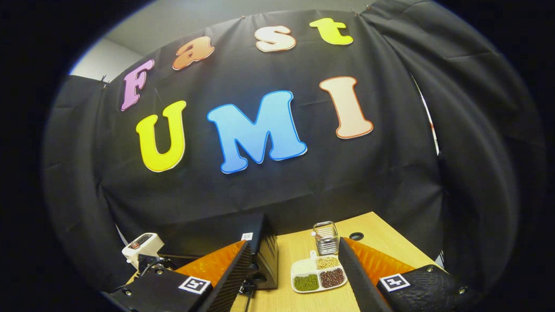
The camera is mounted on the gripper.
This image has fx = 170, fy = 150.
In this picture, how far from the camera is the divided snack plate at <318, 279>?
Answer: 0.347 m
What depth does the camera see the spot at pixel <260, 149> at?
Answer: 0.638 m
What's the z-distance of the spot at pixel <371, 138> from the camera?
Answer: 0.618 m
